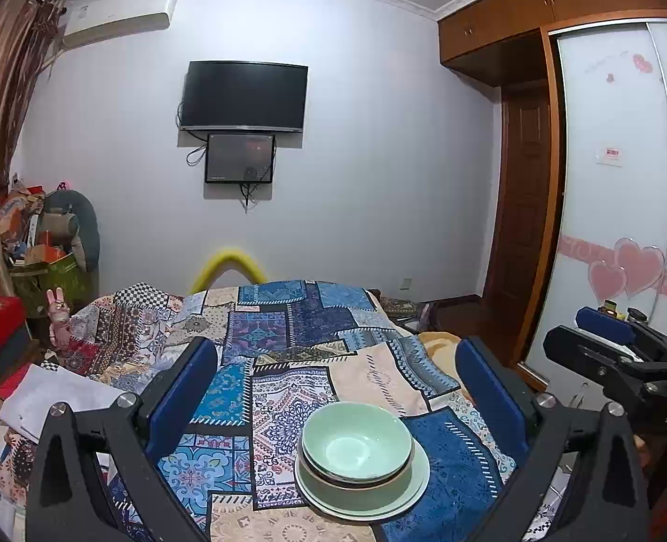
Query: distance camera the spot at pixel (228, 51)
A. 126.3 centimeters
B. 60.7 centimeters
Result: A
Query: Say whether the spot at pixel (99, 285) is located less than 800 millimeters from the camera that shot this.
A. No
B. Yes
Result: A
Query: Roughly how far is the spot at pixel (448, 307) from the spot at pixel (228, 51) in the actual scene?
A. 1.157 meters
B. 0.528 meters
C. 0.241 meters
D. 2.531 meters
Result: D
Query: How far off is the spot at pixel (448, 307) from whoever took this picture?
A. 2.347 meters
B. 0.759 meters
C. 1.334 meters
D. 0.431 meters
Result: A
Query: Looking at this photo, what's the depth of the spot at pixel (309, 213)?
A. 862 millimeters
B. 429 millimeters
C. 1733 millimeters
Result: C
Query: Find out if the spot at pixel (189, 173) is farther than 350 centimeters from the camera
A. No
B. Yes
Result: A
